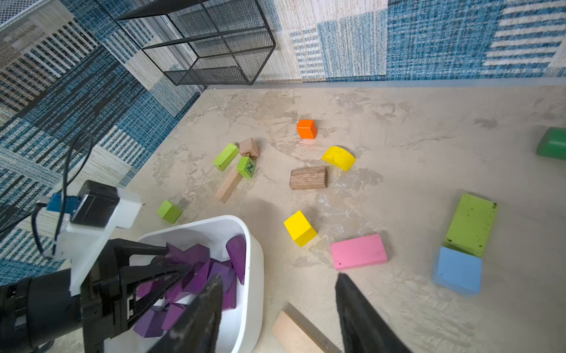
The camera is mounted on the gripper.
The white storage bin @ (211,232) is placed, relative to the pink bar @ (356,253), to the left in this shot.
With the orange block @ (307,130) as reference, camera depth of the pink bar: closer.
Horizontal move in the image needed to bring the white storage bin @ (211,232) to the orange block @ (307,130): right.
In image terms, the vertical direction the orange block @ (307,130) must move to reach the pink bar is down.
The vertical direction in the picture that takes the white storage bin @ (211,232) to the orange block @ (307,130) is up.
